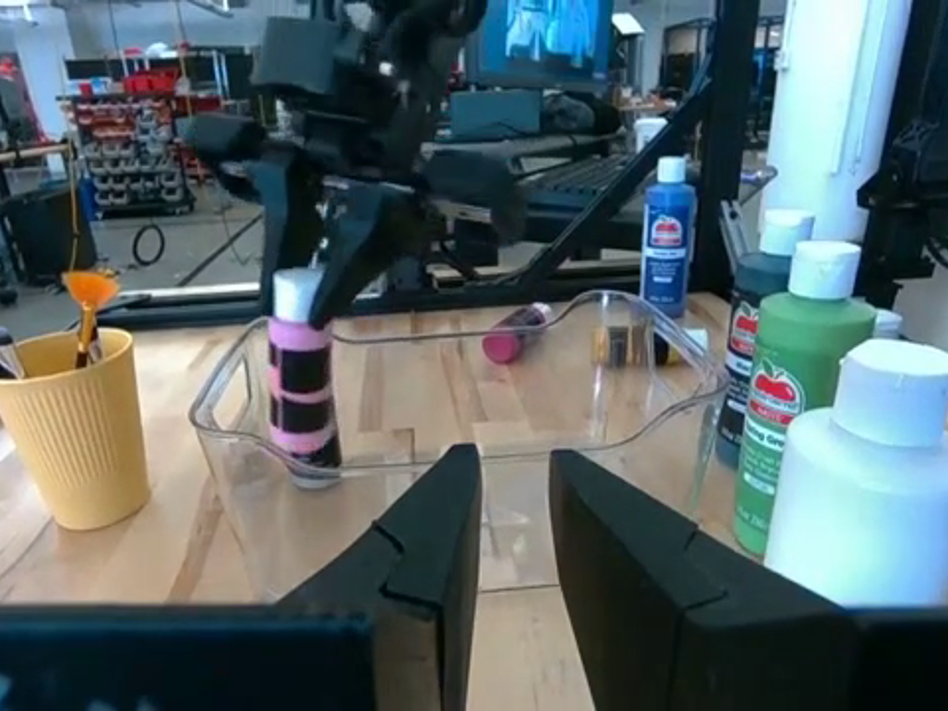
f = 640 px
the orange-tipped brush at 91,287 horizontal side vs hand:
left
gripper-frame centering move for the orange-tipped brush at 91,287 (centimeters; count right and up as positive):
[-21.9, -2.9]
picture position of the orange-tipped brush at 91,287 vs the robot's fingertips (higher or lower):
higher
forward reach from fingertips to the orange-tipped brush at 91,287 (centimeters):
25.7
